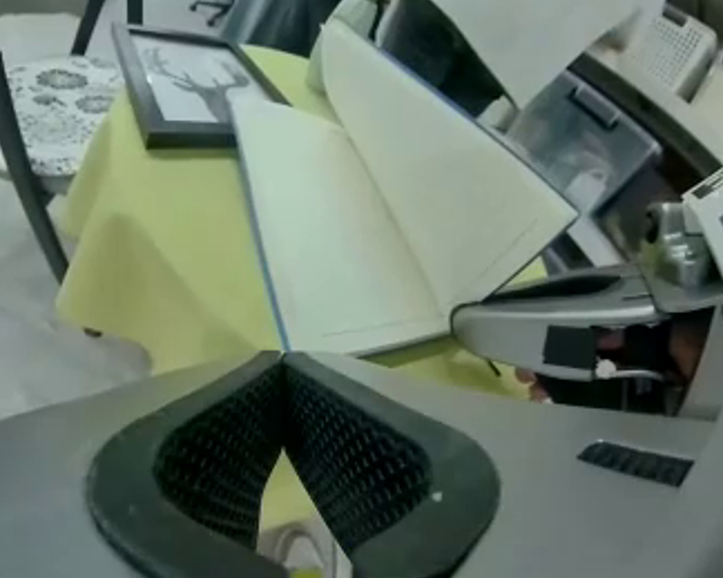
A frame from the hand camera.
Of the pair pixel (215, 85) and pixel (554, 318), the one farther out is pixel (215, 85).
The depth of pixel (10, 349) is 19 inches.
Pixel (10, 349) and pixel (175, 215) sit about 29 inches from each other.
